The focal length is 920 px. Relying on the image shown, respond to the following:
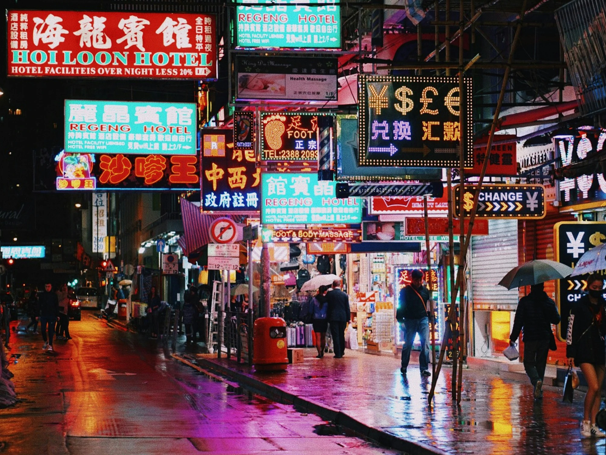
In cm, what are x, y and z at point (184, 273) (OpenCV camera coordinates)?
(-755, 292, 5876)

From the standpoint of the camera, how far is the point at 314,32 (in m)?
18.0

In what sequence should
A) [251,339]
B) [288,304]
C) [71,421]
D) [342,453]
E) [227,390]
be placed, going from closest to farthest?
[342,453]
[71,421]
[227,390]
[251,339]
[288,304]

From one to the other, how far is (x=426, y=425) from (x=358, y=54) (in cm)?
940

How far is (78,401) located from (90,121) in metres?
9.67

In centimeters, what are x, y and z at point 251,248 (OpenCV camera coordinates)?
(-119, 48, 2121)

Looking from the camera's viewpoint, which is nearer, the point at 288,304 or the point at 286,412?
the point at 286,412

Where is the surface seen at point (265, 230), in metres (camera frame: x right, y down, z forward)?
(-0.89, 0.07, 21.66)

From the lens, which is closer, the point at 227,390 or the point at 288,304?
the point at 227,390

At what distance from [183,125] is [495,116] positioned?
12030mm

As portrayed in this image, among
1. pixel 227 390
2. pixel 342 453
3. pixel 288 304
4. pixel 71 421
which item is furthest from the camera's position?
pixel 288 304

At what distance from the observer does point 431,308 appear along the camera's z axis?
15185 mm

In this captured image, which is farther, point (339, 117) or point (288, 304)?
point (288, 304)

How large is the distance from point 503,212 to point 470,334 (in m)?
6.01

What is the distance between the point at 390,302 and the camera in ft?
80.6

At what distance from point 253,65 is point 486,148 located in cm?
550

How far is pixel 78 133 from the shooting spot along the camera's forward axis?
22213 millimetres

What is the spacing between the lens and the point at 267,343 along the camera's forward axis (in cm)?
1902

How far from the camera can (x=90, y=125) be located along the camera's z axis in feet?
73.3

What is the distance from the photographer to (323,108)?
18978 millimetres

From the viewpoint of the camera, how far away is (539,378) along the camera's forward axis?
44.8 ft

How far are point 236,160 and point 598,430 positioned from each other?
1543 cm

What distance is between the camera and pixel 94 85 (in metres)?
70.5
